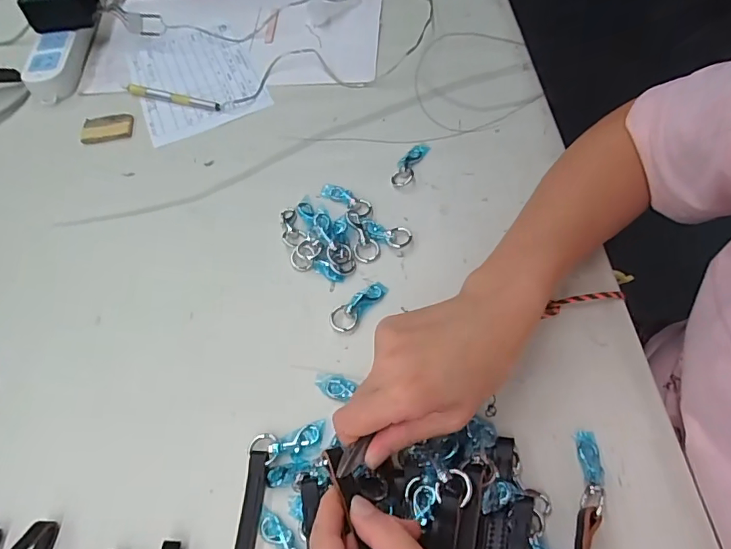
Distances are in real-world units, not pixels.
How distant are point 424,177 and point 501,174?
7.4 centimetres

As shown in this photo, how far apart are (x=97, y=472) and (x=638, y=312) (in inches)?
22.43

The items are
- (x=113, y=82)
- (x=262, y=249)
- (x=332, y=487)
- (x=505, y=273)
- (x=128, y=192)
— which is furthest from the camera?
(x=113, y=82)

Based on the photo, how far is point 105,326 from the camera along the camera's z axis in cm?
42.7

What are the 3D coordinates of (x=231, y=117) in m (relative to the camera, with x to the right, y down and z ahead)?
(-0.151, -0.177, 0.560)

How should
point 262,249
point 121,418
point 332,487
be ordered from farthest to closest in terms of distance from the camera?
1. point 262,249
2. point 121,418
3. point 332,487

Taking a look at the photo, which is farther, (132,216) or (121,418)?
(132,216)

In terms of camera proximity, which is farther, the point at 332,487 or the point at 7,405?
the point at 7,405

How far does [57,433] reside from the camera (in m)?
0.377

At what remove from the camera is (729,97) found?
0.295 meters

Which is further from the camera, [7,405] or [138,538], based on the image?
[7,405]

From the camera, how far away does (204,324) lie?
0.420m

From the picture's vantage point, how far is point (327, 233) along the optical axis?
0.429m

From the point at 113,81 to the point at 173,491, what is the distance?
1.696 ft

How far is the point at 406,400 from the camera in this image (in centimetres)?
28.1

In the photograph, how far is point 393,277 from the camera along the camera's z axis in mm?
420

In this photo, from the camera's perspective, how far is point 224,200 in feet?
1.616

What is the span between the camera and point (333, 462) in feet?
0.976

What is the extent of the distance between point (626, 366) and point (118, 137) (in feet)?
1.820

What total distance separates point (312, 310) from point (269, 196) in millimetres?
141

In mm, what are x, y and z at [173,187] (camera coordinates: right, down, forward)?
(-196, -89, 507)

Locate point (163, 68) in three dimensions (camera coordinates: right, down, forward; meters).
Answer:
(-0.254, -0.258, 0.625)

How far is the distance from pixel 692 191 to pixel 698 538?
22.3 centimetres
